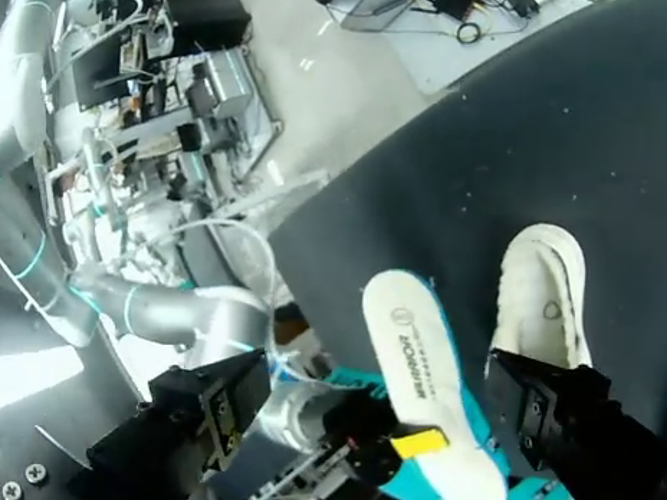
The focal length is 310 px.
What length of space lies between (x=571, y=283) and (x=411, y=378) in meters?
0.156

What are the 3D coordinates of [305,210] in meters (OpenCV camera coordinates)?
(-0.050, -0.070, 0.537)

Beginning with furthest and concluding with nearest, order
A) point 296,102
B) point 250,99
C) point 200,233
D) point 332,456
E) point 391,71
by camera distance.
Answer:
point 250,99 > point 296,102 > point 200,233 > point 391,71 > point 332,456

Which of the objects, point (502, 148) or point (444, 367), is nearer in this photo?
point (444, 367)

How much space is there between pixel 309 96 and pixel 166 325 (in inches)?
54.70

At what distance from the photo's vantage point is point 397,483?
54.2cm

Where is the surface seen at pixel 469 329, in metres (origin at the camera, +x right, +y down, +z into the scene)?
(0.176, 0.106, 0.362)

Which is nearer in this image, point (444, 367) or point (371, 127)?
point (444, 367)

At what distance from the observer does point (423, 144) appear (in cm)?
30.2

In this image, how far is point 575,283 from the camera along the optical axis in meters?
0.196

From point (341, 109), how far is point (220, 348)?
1.250 meters

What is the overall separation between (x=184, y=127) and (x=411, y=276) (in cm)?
240.6

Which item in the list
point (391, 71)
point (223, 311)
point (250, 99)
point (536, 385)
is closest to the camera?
point (536, 385)

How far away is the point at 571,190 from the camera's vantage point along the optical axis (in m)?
0.200

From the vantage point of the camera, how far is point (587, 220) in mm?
197

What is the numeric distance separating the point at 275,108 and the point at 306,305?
1449mm

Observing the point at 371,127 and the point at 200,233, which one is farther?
the point at 200,233

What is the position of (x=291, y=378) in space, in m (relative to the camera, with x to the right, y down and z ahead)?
(-0.063, 0.179, 0.399)

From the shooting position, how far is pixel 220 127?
80.05 inches

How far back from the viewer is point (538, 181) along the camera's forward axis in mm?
222

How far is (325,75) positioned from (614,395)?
1541mm

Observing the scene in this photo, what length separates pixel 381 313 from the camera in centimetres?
18.6

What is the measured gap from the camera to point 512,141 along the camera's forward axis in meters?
0.226
